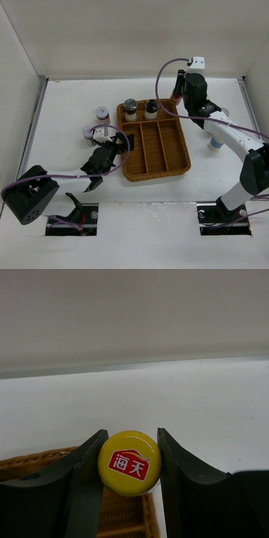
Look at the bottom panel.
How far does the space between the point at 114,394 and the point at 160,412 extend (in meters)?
0.109

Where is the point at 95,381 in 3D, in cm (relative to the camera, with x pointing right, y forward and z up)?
(-8.8, 50.3, 5.0)

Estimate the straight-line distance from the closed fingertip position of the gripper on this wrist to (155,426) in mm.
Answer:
290

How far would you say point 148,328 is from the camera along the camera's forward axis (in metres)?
0.448

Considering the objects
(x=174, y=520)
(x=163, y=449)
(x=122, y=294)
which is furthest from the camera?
(x=122, y=294)

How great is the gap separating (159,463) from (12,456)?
414 millimetres

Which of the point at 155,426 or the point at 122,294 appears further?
the point at 155,426

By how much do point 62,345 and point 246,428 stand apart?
421 mm

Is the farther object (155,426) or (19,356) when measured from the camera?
(19,356)

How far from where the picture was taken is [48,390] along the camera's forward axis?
502 millimetres

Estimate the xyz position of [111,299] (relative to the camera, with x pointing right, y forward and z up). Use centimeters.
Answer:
(-4.0, 38.5, 18.1)

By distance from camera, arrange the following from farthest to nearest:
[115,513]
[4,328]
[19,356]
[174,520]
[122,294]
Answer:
1. [19,356]
2. [4,328]
3. [122,294]
4. [115,513]
5. [174,520]

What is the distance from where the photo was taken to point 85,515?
85 mm

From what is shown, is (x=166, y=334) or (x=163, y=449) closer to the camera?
(x=163, y=449)

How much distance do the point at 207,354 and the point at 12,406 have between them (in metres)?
0.460

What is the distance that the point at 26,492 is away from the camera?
0.044 meters

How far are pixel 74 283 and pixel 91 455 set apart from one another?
1.134 ft

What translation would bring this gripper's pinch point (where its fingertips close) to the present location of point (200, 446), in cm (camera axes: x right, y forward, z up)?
(12.4, 25.8, -5.9)

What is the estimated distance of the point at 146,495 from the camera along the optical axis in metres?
0.316

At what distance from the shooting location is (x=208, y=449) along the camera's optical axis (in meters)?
0.402

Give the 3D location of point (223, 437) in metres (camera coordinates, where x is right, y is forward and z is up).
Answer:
(0.169, 0.411, -0.064)

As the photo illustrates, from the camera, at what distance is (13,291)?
1.206ft

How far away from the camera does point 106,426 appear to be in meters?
0.445

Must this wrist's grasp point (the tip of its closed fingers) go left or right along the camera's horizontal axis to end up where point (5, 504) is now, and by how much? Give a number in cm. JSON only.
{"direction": "left", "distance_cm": 2.4}

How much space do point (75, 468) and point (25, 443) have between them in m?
0.411

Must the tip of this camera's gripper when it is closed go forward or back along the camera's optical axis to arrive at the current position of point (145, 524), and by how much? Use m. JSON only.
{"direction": "forward", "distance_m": 0.148}

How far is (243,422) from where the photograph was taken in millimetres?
422
